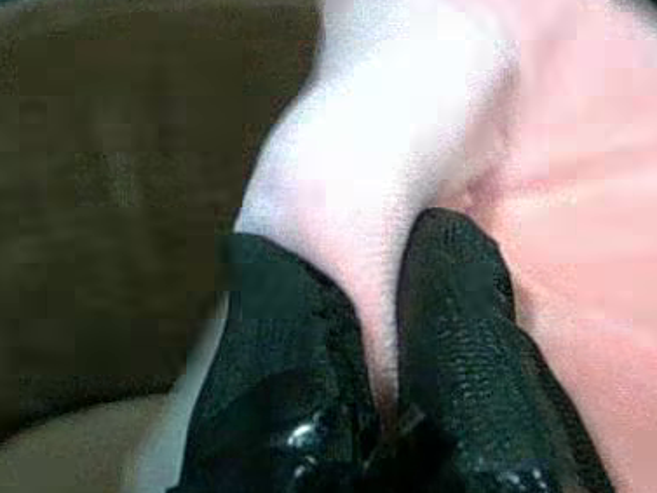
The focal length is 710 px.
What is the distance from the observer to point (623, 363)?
9.6 centimetres

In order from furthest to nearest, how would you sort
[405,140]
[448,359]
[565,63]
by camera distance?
[565,63], [405,140], [448,359]

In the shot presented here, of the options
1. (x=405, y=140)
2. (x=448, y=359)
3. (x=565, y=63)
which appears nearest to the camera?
(x=448, y=359)

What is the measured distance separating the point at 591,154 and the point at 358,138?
6.6 cm

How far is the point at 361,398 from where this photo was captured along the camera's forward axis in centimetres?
6.5

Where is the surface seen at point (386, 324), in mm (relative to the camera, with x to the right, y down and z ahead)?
(6, 8, 75)

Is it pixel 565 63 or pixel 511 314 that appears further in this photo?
pixel 565 63

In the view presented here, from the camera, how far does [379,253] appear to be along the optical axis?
7.7cm

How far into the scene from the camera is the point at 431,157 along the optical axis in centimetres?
8.8

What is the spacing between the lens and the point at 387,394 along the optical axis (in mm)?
74

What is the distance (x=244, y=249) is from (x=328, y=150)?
0.053 ft

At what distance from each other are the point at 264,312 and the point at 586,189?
0.080 metres

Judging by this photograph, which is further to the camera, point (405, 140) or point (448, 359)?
point (405, 140)

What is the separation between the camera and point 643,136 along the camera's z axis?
13.6cm

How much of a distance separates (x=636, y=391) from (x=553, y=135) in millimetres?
57

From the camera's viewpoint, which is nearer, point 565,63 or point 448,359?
point 448,359

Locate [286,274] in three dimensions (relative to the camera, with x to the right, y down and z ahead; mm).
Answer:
(-4, 3, 72)

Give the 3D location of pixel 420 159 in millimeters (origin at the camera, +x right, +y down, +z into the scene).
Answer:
(11, -11, 86)

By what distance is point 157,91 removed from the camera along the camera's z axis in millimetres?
595

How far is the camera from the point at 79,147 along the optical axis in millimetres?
600

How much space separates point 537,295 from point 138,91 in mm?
544

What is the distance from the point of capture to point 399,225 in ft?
0.261

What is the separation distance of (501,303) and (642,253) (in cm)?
5.6
